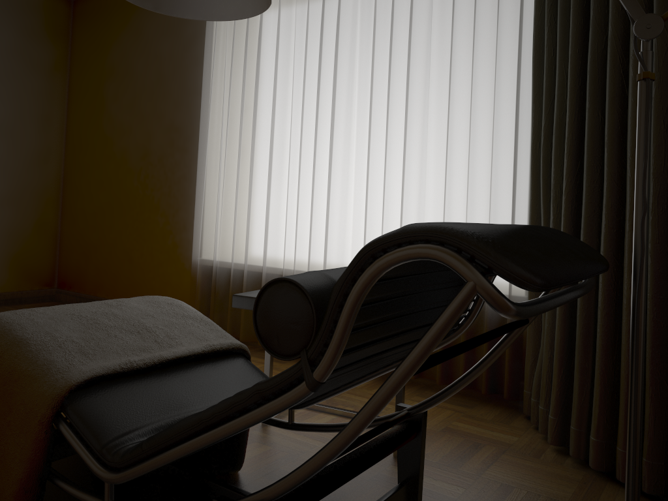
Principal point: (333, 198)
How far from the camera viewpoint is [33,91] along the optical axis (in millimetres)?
4508

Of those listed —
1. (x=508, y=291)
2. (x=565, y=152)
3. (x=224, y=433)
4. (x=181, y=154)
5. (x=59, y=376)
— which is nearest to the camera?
(x=224, y=433)

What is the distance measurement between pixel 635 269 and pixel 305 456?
1.27 metres

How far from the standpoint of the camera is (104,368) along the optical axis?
4.35 ft

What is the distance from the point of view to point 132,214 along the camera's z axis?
4.18 m

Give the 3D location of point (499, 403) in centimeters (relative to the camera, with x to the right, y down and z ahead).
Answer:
(73, 91, 255)

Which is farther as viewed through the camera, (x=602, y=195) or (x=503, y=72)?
(x=503, y=72)

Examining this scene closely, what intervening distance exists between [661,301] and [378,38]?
1.84 meters

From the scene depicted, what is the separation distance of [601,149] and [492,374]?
1122 millimetres

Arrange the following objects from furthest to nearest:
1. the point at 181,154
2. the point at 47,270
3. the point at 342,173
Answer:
the point at 47,270
the point at 181,154
the point at 342,173

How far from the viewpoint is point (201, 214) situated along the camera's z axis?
12.0 feet

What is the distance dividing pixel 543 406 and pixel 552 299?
4.94ft

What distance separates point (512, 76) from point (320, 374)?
6.82 ft

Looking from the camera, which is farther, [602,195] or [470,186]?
[470,186]

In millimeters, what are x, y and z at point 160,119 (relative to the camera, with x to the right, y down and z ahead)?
(-1215, -558, 4043)

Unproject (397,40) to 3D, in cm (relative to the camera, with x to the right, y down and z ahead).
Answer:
(32, -80, 290)

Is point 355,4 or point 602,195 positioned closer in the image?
point 602,195

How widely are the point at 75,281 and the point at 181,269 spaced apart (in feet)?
4.04

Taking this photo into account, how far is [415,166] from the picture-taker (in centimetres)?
280

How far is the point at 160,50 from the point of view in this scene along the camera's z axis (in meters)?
4.08

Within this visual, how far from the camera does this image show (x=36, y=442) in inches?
47.3

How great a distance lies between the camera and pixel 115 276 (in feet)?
13.9

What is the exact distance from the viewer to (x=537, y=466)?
191cm
